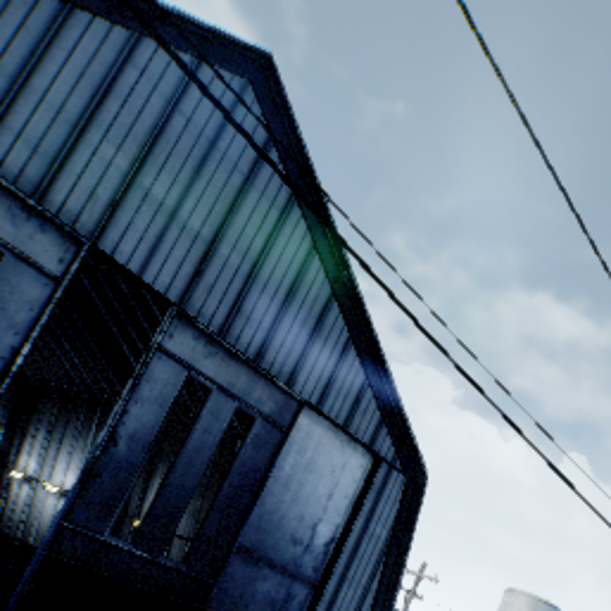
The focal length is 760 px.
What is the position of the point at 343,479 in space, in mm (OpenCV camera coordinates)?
(1154, 5312, 22738)

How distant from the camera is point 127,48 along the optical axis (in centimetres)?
1857

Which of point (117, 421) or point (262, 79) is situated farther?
point (262, 79)

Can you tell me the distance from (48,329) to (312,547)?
75.5 ft

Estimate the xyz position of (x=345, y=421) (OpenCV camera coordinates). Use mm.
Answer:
(1246, 3568, 22781)

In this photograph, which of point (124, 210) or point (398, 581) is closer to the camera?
point (124, 210)

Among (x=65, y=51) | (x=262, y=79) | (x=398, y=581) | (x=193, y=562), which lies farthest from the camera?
(x=398, y=581)

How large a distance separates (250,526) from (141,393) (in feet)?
16.1

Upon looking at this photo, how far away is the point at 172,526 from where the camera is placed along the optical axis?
18875 mm

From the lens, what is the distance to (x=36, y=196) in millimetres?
17285

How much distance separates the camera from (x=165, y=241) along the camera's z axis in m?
19.1

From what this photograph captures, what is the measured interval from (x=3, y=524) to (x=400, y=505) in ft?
94.4

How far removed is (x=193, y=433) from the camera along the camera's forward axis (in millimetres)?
19276

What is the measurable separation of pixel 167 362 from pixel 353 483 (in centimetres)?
734

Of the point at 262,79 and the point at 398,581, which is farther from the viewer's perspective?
the point at 398,581

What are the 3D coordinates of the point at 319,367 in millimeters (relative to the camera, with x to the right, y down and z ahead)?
(487, 1886, 22100)

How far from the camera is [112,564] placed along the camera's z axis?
17887 millimetres

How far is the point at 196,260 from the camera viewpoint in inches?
771

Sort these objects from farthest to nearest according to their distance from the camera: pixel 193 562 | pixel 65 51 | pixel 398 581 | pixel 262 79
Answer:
pixel 398 581, pixel 262 79, pixel 193 562, pixel 65 51

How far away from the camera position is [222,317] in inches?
788

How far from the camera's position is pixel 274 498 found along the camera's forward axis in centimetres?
2106

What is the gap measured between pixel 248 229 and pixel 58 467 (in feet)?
87.9

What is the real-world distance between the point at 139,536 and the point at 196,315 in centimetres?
544
